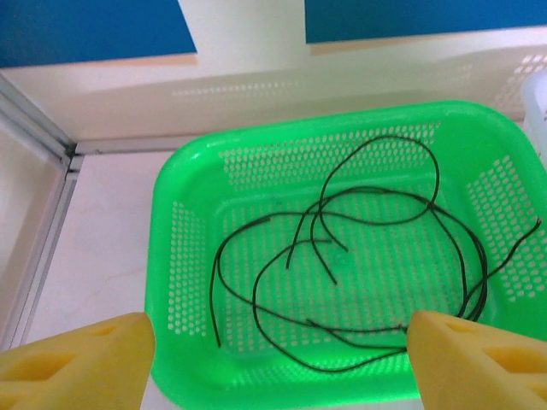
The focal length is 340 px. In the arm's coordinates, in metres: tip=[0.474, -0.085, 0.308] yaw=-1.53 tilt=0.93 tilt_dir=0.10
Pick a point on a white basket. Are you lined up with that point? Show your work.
White basket: at (534, 87)
Spot straight below the gripper: (302, 365)
Gap right in the image ≈ 0.249 m
Gap up in the image ≈ 0.250 m
Image right, in the arm's axes = (cos(yaw), sin(yaw)) = (cos(-1.53), sin(-1.53)) = (0.041, -0.999)
Image up, in the arm's axes = (-sin(yaw), cos(yaw)) = (0.999, 0.041)
Move = gap right × image right + gap up × image up = 0.249 × (0.041, -0.999) + 0.250 × (0.999, 0.041) = (0.260, -0.239) m
Goal = tip + move = (0.474, -0.085) + (0.260, -0.239) = (0.734, -0.324) m
Distance to move = √(0.260² + (-0.239)²) = 0.353 m
Lined up (within 0.02 m)? 0.353 ≥ 0.02, so no
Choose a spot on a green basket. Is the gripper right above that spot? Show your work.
Green basket: at (232, 177)
Spot straight below the gripper: (302, 365)
Gap right in the image ≈ -0.074 m
Gap up in the image ≈ 0.205 m
Image right, in the arm's axes = (cos(yaw), sin(yaw)) = (cos(-1.53), sin(-1.53)) = (0.041, -0.999)
Image up, in the arm's axes = (-sin(yaw), cos(yaw)) = (0.999, 0.041)
Move = gap right × image right + gap up × image up = -0.074 × (0.041, -0.999) + 0.205 × (0.999, 0.041) = (0.202, 0.082) m
Goal = tip + move = (0.474, -0.085) + (0.202, 0.082) = (0.676, -0.003) m
Distance to move = √(0.202² + 0.082²) = 0.218 m
Lined up (within 0.02 m)? 0.218 ≥ 0.02, so no
